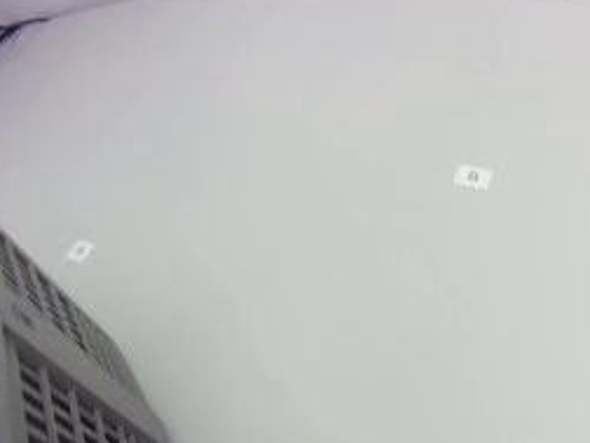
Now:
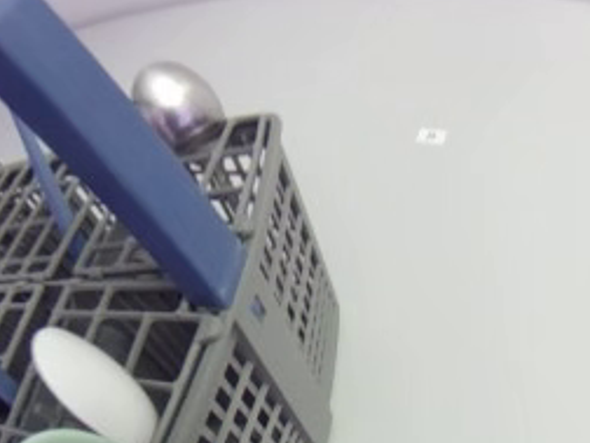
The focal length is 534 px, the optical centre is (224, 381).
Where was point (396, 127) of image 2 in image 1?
[428, 161]
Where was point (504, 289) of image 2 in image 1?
[548, 405]
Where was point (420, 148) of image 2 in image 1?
[456, 193]
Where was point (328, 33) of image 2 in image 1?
[351, 32]
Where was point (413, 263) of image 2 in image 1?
[438, 358]
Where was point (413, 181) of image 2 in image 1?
[445, 239]
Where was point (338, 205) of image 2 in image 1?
[350, 264]
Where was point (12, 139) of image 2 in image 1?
out of view
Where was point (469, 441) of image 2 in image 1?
out of view
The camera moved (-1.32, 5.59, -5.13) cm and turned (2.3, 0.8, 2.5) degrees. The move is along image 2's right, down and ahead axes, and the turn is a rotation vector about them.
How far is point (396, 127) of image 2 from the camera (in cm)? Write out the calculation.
Same point in image 1: (428, 161)
Lens distortion: too large to triangulate
Depth by eye ≈ 31.1 cm
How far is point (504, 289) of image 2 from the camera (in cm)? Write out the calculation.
Same point in image 1: (548, 405)
Lens distortion: too large to triangulate
Depth by eye ≈ 23.2 cm
